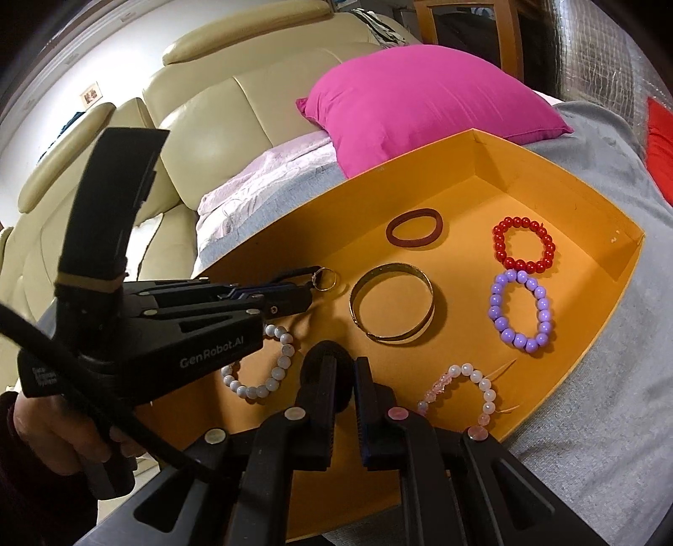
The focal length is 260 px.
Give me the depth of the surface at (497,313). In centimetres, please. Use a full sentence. The camera sees the surface at (497,313) at a depth of 14.5cm.
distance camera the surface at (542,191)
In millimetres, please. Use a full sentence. The distance between the lens and the surface at (542,191) is 167mm.
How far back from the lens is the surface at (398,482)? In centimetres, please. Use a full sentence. In camera coordinates, the surface at (398,482) has a depth of 11.5cm.
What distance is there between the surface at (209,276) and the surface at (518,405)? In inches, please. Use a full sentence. The surface at (518,405) lies at a distance from the surface at (209,276) of about 9.5in.
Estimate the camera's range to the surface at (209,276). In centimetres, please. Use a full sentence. The surface at (209,276) appears at a camera distance of 19.4cm.
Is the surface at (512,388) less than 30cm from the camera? Yes.
